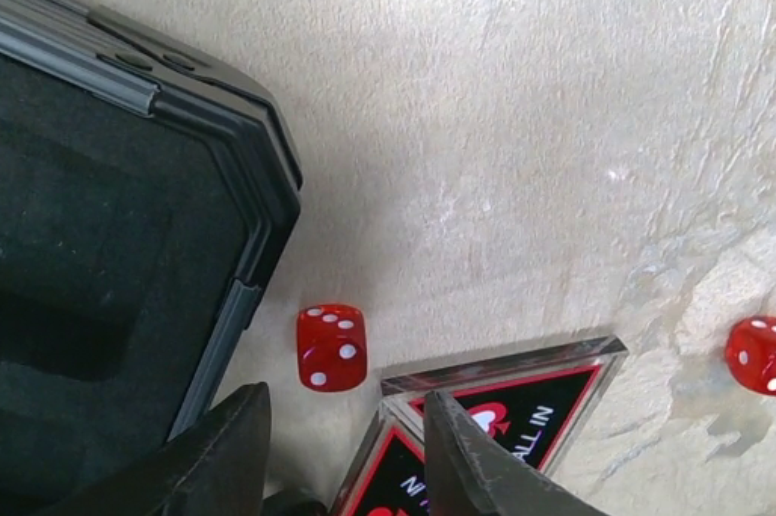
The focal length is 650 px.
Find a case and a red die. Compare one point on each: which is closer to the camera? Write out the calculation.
Case: pixel (15, 180), depth ≈ 12.4 cm
Red die: pixel (331, 323), depth ≈ 16.8 cm
Comparison: 12.4 < 16.8
Answer: case
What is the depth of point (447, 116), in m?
0.158
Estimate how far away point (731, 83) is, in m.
0.161
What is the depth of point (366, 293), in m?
0.177
